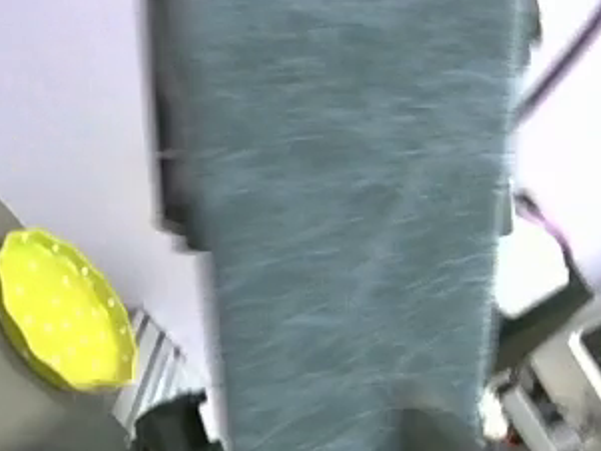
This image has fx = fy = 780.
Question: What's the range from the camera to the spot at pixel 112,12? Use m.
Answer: 0.812 meters from the camera.

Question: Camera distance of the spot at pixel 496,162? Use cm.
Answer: It's about 16.6 centimeters away.

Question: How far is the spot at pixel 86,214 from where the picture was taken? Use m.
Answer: 0.903 meters.

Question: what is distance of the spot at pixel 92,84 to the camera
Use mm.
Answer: The camera is 842 millimeters from the spot at pixel 92,84.

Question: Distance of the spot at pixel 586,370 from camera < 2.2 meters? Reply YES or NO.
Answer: YES

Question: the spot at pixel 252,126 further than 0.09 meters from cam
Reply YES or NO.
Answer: YES

